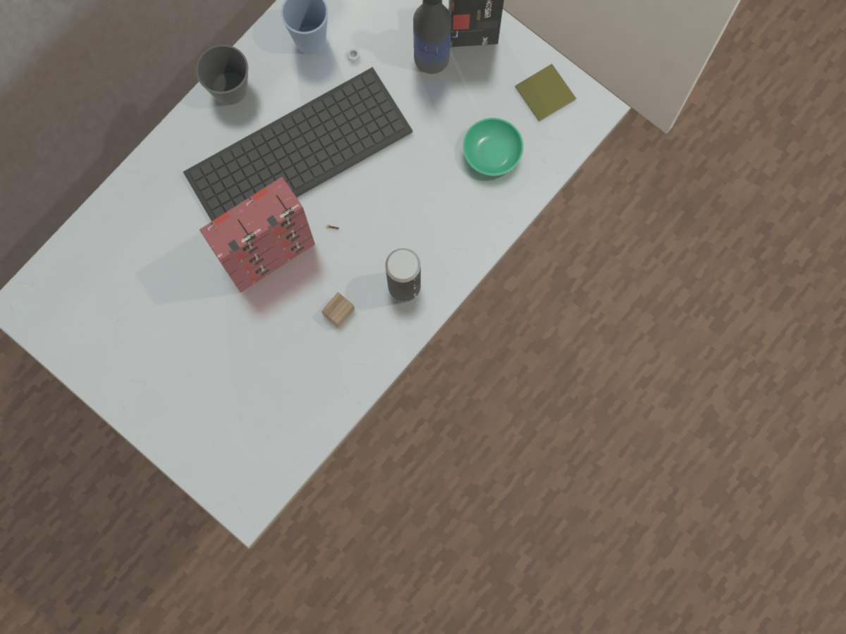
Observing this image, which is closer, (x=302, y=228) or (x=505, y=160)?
(x=302, y=228)

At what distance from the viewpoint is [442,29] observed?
6.117ft

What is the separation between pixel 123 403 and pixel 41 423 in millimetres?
806

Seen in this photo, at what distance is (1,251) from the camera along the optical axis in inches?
88.67

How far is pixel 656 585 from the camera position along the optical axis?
2527 millimetres

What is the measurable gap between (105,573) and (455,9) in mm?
1410

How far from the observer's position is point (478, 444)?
2591 millimetres

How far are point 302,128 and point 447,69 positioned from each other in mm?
263

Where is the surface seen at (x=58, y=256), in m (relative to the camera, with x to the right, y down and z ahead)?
(-0.588, -0.098, 1.940)

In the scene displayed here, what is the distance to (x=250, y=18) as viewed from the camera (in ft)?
8.031

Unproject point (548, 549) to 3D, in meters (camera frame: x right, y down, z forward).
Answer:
(0.266, 0.491, 2.544)

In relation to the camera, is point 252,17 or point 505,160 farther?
point 252,17

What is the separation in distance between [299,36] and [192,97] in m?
0.216

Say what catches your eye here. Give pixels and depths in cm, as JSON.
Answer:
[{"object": "keyboard", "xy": [302, 145], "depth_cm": 196.1}, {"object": "cup", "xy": [223, 73], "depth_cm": 200.3}]

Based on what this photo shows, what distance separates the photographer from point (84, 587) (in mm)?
2529

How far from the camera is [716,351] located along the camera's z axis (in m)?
2.634

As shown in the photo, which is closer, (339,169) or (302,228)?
(302,228)

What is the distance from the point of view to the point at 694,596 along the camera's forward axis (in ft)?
8.273
